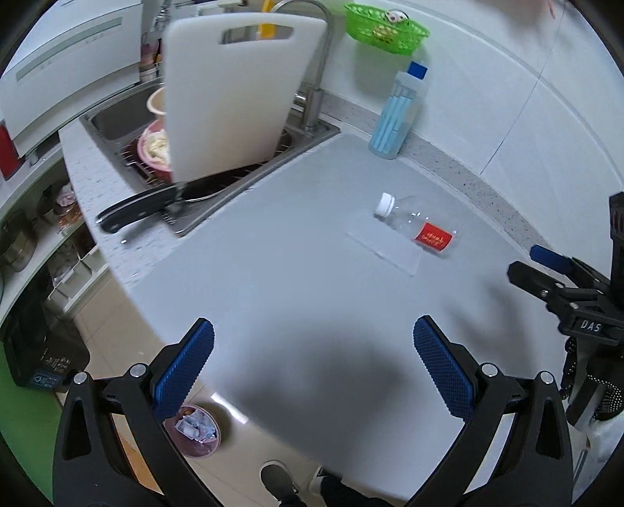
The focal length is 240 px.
I'd like the distance from the camera to the black knife at (140,206). I need it in metres. Round it. Use a full sentence. Answer: The estimated depth of the black knife at (140,206) from the camera is 0.23 metres.
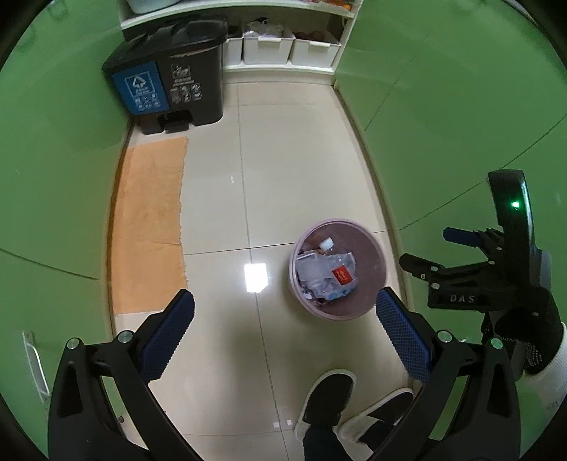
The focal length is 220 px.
I'd like the distance from the camera to the point at (307,109). I need it in metres. Round it. Use a full sentence. Answer: The estimated depth of the point at (307,109) from the camera is 0.83 metres.
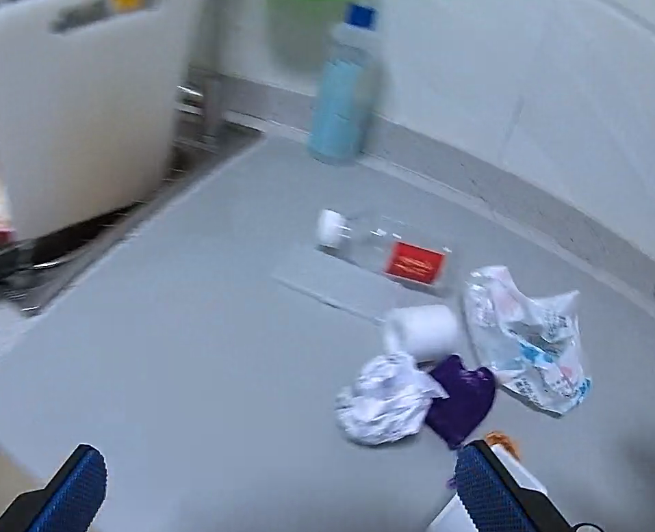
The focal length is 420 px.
I'd like the distance from the camera to the red label at (417,264). I need it in metres. Round it. Use a full sentence. Answer: The estimated depth of the red label at (417,264) from the camera is 0.36 metres.
